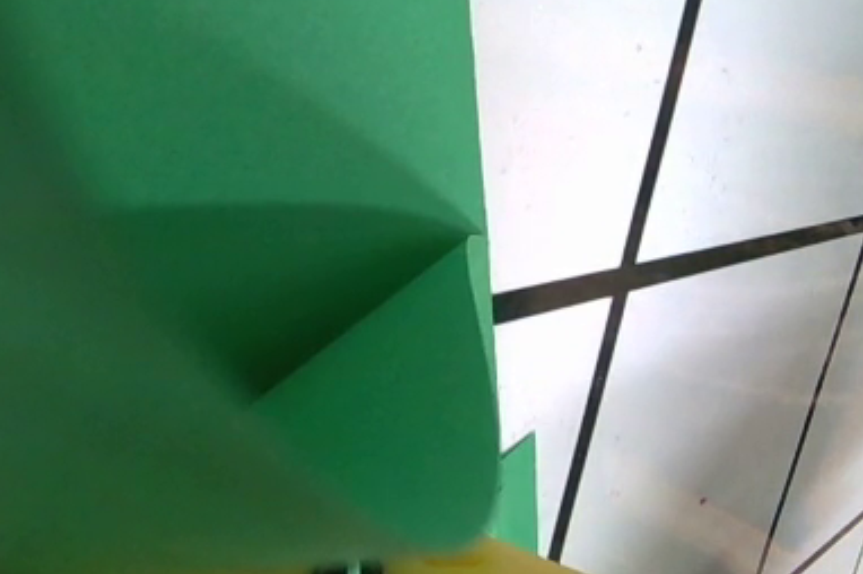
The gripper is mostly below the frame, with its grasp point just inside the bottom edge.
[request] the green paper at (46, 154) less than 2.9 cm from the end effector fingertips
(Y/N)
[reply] N
